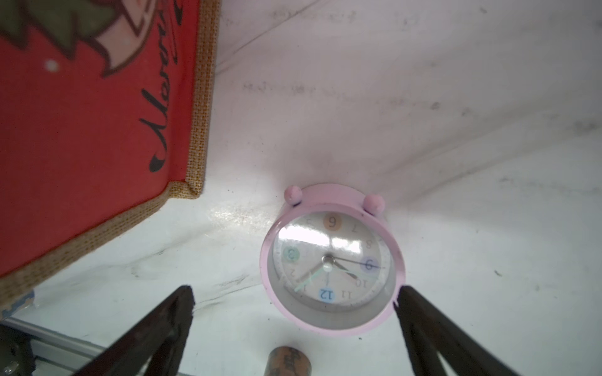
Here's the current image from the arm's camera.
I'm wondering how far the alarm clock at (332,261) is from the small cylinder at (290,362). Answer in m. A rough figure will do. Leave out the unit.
0.10
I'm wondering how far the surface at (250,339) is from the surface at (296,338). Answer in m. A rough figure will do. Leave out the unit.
0.04
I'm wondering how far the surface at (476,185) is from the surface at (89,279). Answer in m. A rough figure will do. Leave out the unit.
0.34
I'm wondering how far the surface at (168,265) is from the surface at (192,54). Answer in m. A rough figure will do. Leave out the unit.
0.16
